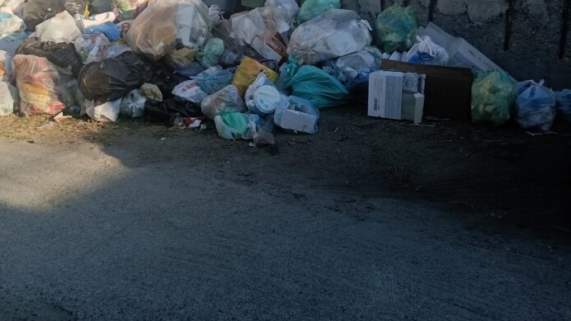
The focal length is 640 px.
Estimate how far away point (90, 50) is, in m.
6.04
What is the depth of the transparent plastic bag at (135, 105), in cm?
553.5
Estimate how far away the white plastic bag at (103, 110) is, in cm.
549.2
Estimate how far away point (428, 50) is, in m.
5.45
